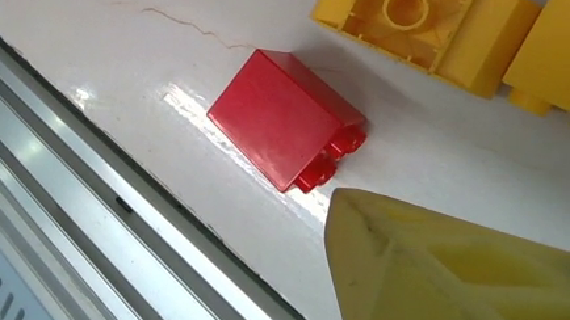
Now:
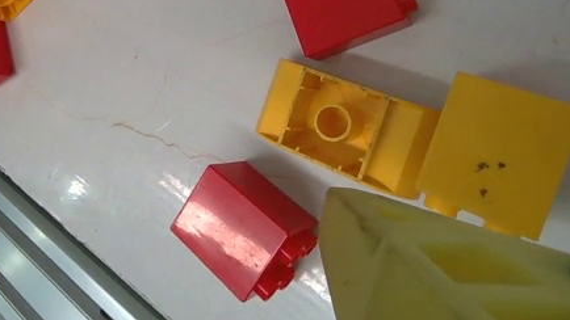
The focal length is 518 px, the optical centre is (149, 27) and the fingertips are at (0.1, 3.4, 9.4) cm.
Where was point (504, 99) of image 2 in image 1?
out of view
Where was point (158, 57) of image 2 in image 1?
out of view
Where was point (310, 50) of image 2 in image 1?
out of view
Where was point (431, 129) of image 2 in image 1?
[528, 23]
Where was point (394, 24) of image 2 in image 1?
out of view
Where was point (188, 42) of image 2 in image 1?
out of view
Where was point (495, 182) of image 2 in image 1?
out of view
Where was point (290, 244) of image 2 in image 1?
[341, 137]
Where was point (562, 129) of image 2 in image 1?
out of view
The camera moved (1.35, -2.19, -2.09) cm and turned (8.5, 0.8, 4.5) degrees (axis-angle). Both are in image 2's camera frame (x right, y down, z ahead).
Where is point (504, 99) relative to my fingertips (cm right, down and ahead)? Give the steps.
In image 1: out of view, so can't triangulate
Depth ≈ 14.6 cm
Right of the camera = (x − centre x) × depth / focal length = (504 − 149) × 14.6 / 518 = 10.0 cm
Down from the camera = (y − centre y) × depth / focal length = (99 − 27) × 14.6 / 518 = 2.0 cm
Offset = (right, down, depth) − fingertips = (10.0, 2.0, 14.6) − (0.1, 3.4, 9.4) = (9.9, -1.4, 5.2) cm
Between the fingers? no
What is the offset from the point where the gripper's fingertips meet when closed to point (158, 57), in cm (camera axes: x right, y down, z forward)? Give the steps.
In image 1: out of view, so can't triangulate
Depth ≈ 25.6 cm
Right of the camera = (x − centre x) × depth / focal length = (158 − 149) × 25.6 / 518 = 0.4 cm
Down from the camera = (y − centre y) × depth / focal length = (57 − 27) × 25.6 / 518 = 1.5 cm
Offset = (right, down, depth) − fingertips = (0.4, 1.5, 25.6) − (0.1, 3.4, 9.4) = (0.3, -1.9, 16.2) cm
Between the fingers? no
